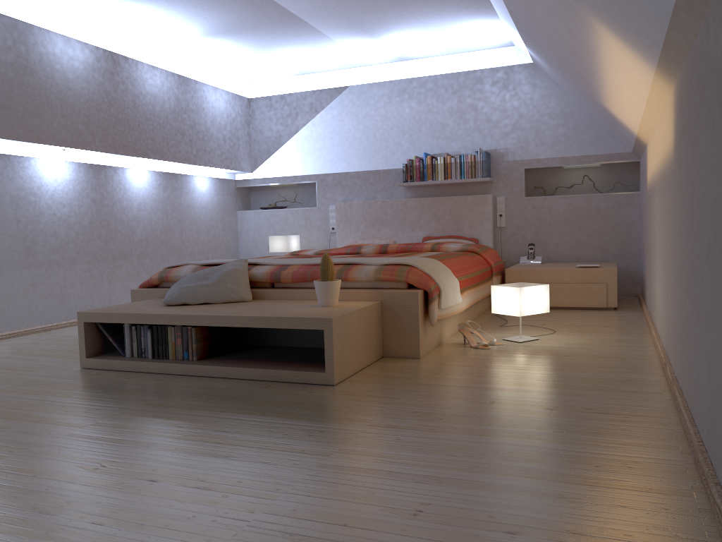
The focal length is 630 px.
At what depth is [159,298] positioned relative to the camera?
3882 mm

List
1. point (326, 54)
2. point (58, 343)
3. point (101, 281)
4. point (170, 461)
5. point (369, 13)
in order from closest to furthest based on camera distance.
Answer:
point (170, 461), point (58, 343), point (369, 13), point (101, 281), point (326, 54)

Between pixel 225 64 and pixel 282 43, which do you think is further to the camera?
pixel 225 64

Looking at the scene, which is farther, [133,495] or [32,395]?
[32,395]

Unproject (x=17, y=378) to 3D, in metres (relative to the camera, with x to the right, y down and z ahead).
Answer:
(-1.73, 0.54, 3.16)

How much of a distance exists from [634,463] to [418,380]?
3.90 ft

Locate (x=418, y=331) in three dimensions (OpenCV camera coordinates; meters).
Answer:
(0.30, 0.32, 3.30)

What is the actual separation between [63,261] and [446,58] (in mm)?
3979

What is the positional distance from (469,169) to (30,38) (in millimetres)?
3767

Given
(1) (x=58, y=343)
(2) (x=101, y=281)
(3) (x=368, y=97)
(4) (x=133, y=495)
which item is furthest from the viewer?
(3) (x=368, y=97)

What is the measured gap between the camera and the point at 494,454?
6.22ft

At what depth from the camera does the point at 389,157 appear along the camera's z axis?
6465mm

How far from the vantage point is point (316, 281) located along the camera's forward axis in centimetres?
319

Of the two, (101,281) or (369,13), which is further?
(101,281)

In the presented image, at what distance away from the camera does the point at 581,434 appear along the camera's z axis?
6.71 ft

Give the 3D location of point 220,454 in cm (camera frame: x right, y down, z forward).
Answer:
(-44, 58, 197)

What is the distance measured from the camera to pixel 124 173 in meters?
5.53

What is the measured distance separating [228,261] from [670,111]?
2.62 metres

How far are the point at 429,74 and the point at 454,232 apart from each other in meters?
1.60

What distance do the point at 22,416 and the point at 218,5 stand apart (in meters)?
3.35

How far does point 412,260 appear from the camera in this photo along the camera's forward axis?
3667mm

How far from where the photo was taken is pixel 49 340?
4308 mm

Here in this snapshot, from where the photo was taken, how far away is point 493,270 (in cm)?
506
